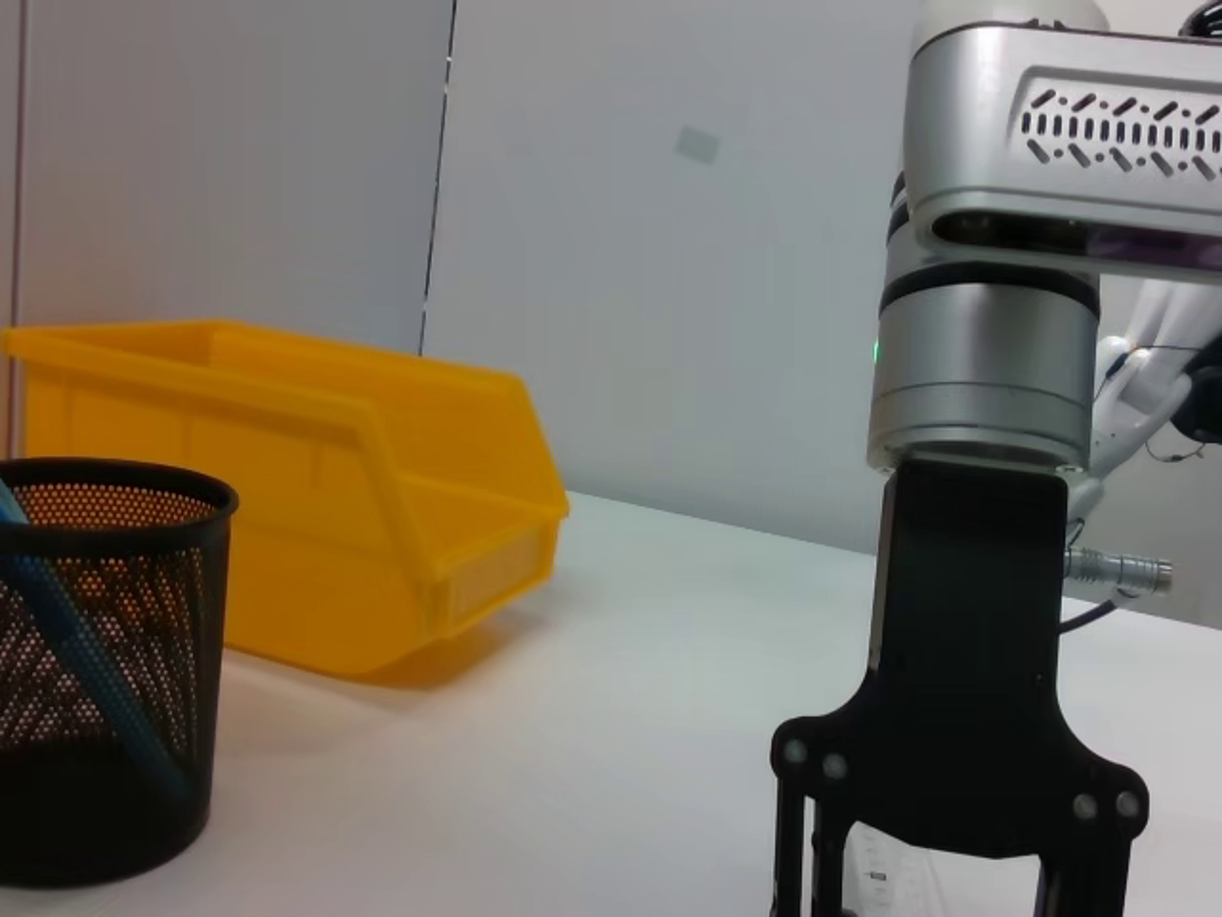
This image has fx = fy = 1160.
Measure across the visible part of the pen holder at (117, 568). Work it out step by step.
Physical size ≈ 12.6 cm
Edge pixels: (118, 463), (118, 877)
Size in the image = 877 - 463 = 414 px
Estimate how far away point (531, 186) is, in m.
0.855
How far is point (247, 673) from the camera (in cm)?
48.1
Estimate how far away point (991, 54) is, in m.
0.238
